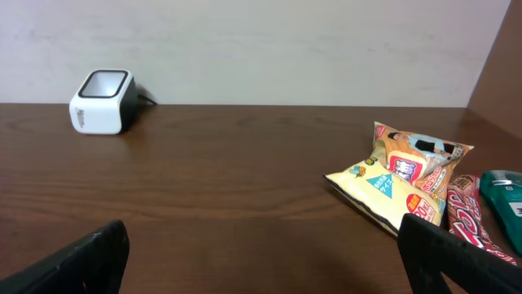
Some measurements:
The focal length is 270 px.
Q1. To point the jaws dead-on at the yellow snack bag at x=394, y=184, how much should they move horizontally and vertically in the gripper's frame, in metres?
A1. The gripper should go 0.158 metres to the right and 0.099 metres down.

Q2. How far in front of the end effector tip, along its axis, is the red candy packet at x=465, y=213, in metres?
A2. 0.183 metres along the approach axis.

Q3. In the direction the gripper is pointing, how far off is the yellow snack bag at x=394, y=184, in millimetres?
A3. Around 192 millimetres forward.

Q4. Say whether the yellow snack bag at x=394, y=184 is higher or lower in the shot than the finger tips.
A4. In the shot, the yellow snack bag at x=394, y=184 appears higher than the finger tips.

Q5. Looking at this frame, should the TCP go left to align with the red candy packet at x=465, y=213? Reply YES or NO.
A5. NO

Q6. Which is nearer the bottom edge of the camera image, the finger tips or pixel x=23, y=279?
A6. Pixel x=23, y=279 is nearer the bottom of the camera image than the finger tips.

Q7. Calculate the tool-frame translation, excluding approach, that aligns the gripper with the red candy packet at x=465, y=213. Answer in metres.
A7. To line the gripper up with the red candy packet at x=465, y=213 in its own frame, it should move 0.247 metres to the right and 0.134 metres down.

